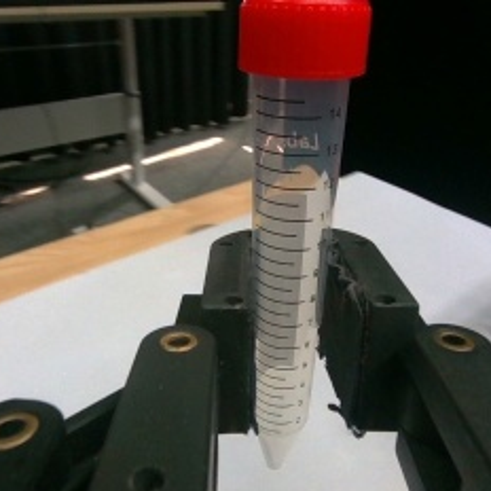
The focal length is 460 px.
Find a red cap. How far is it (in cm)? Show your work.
Pixel: (303, 37)
Endpoints: (240, 40), (367, 40)
Size in the image = 367 - 240 = 127 px
Physical size: about 1.8 cm
Depth = focal length * physical size / size in the image = 460 * 1.8 / 127 = 6.5 cm
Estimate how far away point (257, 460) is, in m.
0.270
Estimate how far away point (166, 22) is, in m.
2.116
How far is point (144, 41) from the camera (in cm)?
209.4
